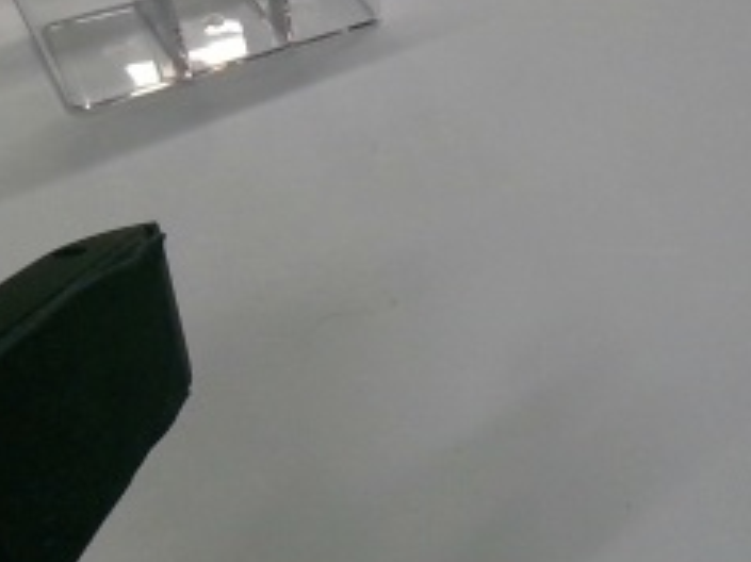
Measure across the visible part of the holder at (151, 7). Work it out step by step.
Physical span ≈ 12.2 cm
Edges: (27, 22), (369, 22)
Apparent span = 369 - 27 = 342 px
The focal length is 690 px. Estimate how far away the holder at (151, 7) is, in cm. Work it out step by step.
Distance from the camera = focal length * physical span / apparent span = 690 * 12.2 / 342 = 24.6 cm
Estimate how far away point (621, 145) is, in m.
0.259
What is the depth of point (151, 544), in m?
0.161
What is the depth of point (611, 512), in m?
0.176
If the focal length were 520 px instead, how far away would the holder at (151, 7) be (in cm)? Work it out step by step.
Distance from the camera = focal length * physical span / apparent span = 520 * 12.2 / 342 = 18.5 cm
